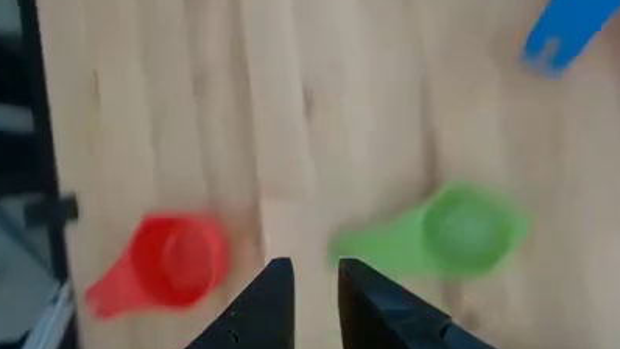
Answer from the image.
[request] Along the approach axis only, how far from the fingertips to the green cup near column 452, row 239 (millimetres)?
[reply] Roughly 216 millimetres.
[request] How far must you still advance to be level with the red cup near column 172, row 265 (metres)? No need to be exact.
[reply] Close to 0.27 metres.
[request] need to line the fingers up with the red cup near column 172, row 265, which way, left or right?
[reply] That's left.
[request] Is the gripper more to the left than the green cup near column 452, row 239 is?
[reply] Yes
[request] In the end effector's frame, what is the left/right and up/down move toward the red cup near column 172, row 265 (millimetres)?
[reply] Shift 95 millimetres left and 148 millimetres down.
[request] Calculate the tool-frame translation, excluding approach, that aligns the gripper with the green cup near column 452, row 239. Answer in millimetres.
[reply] Move 111 millimetres right and 96 millimetres down.
